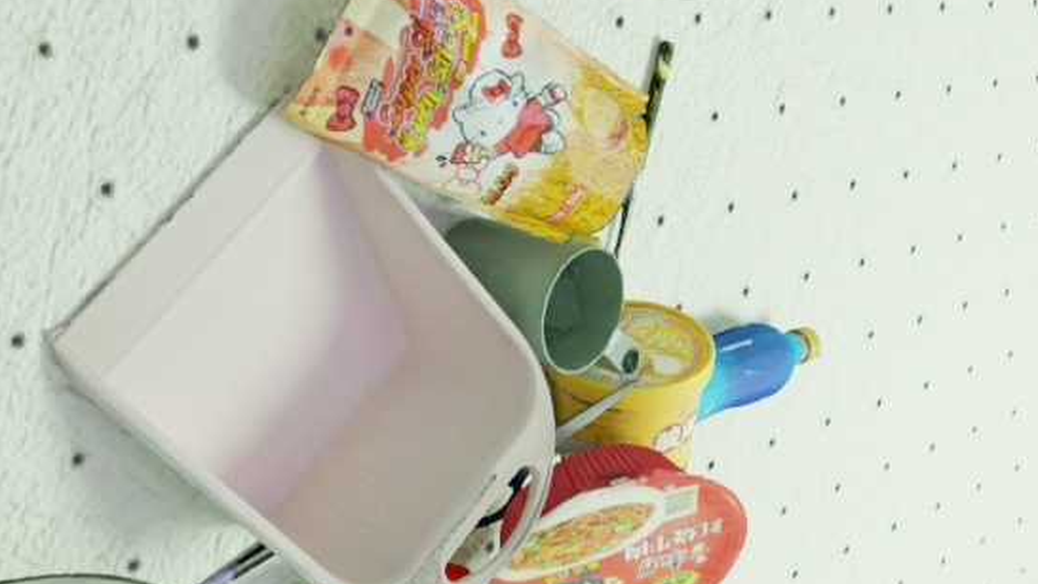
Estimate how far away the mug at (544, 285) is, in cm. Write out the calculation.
Endpoints: (469, 218), (588, 369)
True size ~ 12.7 cm
Apparent size = sqrt((588 - 469)**2 + (369 - 218)**2) = 192 px
Focal length ~ 1740 px
Distance from the camera = focal length * true size / apparent size = 1740 * 12.7 / 192 = 115.1 cm
